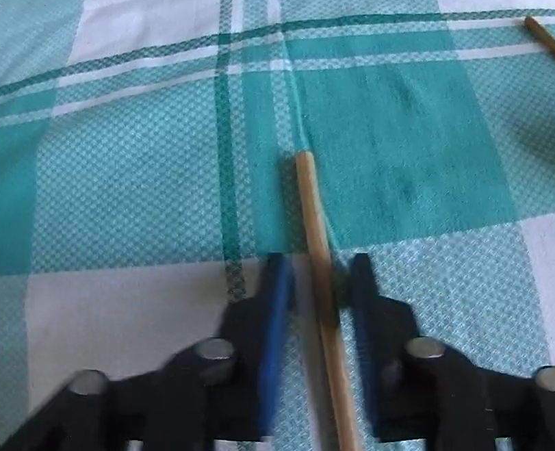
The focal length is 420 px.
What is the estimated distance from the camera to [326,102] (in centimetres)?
15.1

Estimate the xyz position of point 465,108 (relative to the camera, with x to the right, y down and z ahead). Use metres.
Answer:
(0.071, -0.043, 0.144)

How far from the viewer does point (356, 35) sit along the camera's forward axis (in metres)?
0.160

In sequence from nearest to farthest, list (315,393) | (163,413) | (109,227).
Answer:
1. (163,413)
2. (315,393)
3. (109,227)

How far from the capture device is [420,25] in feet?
0.518

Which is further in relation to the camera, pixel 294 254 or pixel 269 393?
pixel 294 254

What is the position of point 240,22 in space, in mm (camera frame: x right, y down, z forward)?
(-18, -88, 170)

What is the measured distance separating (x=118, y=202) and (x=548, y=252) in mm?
153

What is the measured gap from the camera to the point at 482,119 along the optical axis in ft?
0.464

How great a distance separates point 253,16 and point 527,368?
0.175 metres

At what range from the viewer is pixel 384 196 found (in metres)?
0.136

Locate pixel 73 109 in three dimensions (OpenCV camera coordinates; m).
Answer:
(-0.090, -0.047, 0.164)

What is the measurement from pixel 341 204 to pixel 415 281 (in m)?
0.035

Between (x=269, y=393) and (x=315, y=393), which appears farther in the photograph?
(x=315, y=393)

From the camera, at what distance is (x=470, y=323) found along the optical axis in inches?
4.71

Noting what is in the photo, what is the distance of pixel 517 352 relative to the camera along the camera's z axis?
11.4cm

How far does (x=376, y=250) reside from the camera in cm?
13.0

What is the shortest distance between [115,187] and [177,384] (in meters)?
0.096

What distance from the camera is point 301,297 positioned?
5.08 inches

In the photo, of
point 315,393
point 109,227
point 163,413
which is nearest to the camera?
point 163,413

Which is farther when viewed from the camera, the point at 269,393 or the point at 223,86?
the point at 223,86

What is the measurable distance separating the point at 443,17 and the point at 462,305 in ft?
0.407

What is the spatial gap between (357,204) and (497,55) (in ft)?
0.307
